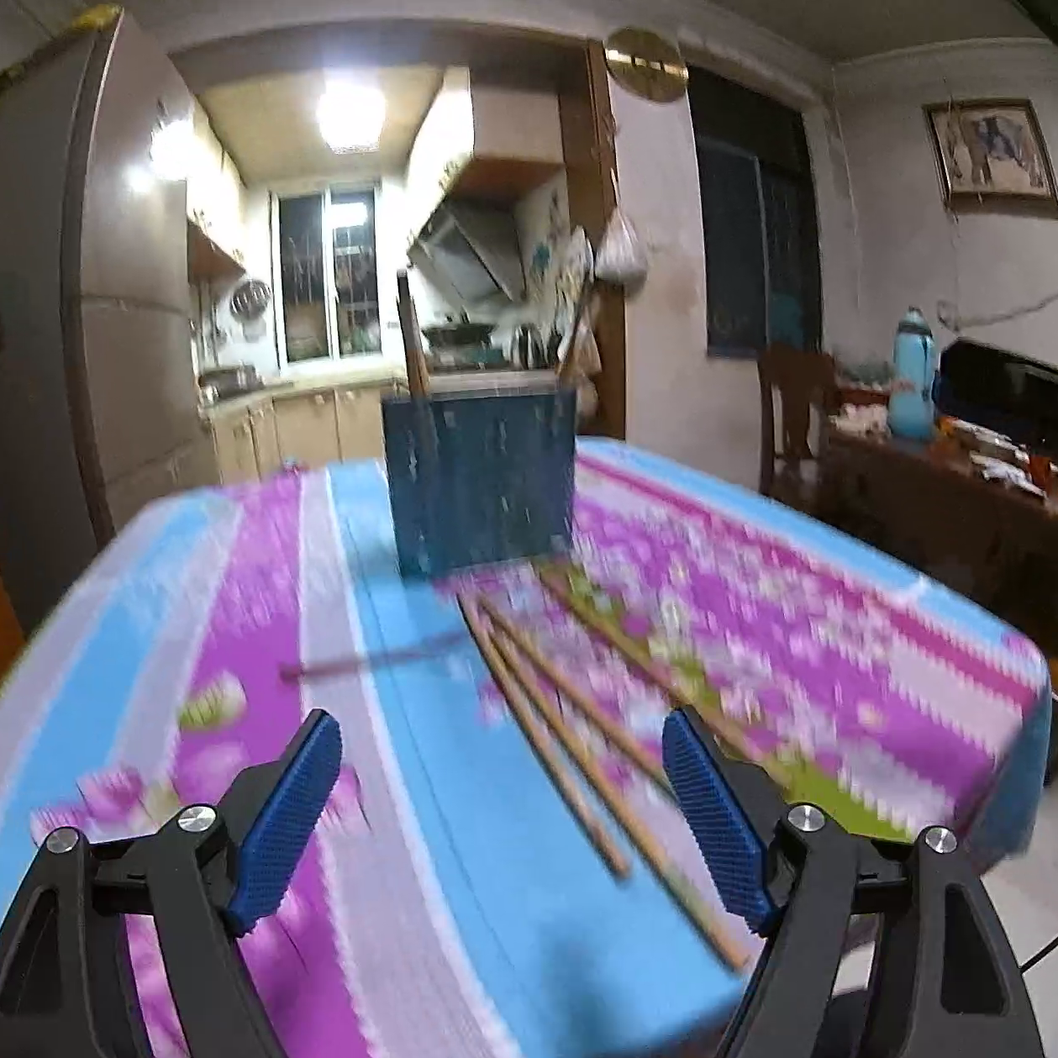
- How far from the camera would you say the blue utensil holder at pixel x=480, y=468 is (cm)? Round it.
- 36 cm
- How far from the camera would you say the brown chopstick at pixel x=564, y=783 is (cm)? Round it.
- 20 cm
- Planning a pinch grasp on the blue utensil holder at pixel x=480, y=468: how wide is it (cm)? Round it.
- 14 cm
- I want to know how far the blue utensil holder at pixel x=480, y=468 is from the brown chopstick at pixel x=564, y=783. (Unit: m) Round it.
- 0.23 m
